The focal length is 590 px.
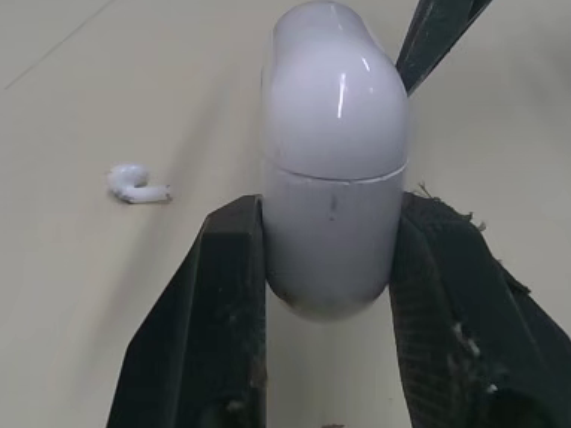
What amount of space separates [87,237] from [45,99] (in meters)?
0.144

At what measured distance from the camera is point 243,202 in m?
0.091

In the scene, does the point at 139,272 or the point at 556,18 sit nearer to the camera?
the point at 139,272

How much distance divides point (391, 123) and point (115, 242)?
0.578 feet

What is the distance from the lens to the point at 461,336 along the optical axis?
0.065 metres

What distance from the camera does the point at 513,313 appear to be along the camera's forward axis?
67 millimetres

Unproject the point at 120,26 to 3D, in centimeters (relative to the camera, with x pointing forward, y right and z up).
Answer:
(42.4, -12.4, 14.0)

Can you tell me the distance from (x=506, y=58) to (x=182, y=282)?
29.9 cm

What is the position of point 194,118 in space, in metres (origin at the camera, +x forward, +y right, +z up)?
(0.300, -0.047, 0.050)

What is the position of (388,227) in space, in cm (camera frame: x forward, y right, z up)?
(8.2, 1.4, -0.2)

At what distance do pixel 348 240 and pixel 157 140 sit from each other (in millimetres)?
221

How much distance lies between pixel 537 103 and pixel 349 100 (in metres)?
0.242

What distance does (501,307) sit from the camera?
0.068 m

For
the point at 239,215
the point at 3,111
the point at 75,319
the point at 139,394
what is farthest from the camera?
the point at 3,111

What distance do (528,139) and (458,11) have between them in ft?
0.615

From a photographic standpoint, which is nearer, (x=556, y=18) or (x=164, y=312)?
(x=164, y=312)

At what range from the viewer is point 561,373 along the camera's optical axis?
0.210 ft

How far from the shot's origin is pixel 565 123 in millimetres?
269

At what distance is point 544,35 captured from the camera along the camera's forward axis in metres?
0.342

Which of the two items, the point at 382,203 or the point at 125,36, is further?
the point at 125,36

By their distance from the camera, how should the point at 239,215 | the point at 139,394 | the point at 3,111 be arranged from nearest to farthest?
the point at 139,394 → the point at 239,215 → the point at 3,111

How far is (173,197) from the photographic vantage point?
249mm

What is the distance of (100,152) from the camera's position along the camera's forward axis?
28.3 centimetres
